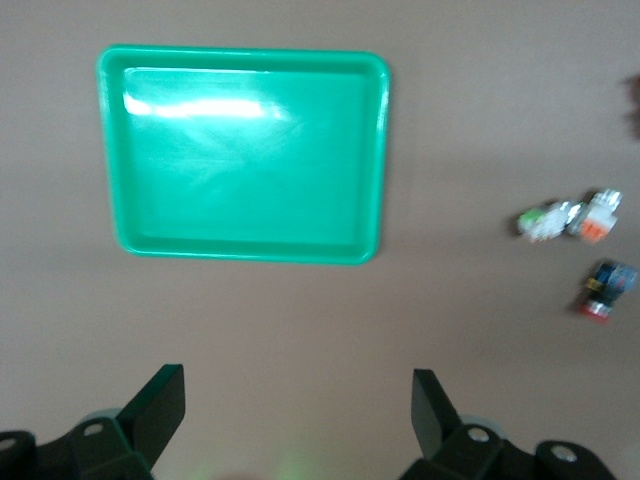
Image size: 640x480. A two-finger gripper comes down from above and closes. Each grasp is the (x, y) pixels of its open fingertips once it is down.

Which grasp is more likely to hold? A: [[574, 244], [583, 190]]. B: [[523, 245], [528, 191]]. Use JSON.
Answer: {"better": "A", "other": "off_balance"}

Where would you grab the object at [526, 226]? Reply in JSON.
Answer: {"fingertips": [[557, 246], [580, 184]]}

